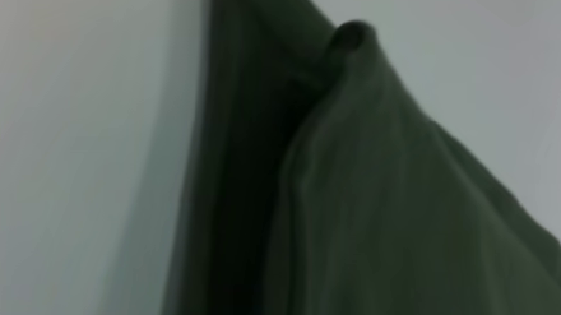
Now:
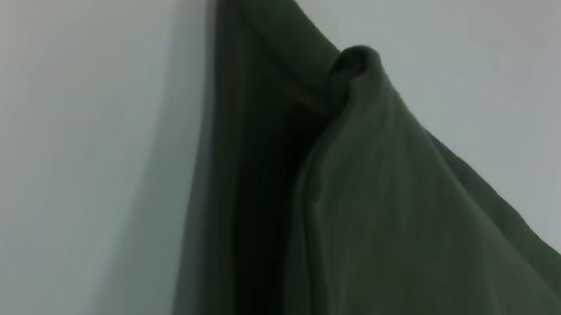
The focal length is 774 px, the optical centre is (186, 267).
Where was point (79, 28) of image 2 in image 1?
[71, 2]
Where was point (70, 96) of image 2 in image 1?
[63, 70]
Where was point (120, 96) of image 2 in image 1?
[113, 71]
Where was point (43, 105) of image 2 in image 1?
[35, 79]
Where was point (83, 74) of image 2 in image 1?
[75, 48]
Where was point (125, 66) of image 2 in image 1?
[118, 41]
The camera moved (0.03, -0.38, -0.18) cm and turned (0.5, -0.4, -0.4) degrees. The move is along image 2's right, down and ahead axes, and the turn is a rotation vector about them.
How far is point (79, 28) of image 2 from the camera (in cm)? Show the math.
Match in image 1: (71, 2)
Lens distortion: small
Without the rotation = (71, 2) rotated by (-0.5, 0.4, 0.4) degrees = (79, 9)
Parallax in y = 9 − 28 = -19 px
Pixels from centre = 9 − 267 = -258 px
Depth = (focal length × move down − pixels from centre × move ahead) ÷ parallax = (774 × (-0.38) − (-258) × (-0.18)) ÷ (-19) = (-294.12 − 46.44) ÷ (-19) = -340.56 ÷ (-19) = 17.9 cm
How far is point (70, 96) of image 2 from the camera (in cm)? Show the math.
Match in image 1: (63, 70)
Lens distortion: small
Without the rotation = (63, 70) rotated by (-0.5, 0.4, 0.4) degrees = (70, 77)
Parallax in y = 77 − 96 = -19 px
Pixels from centre = 77 − 267 = -190 px
Depth = (focal length × move down − pixels from centre × move ahead) ÷ parallax = (774 × (-0.38) − (-190) × (-0.18)) ÷ (-19) = (-294.12 − 34.2) ÷ (-19) = -328.32 ÷ (-19) = 17.3 cm
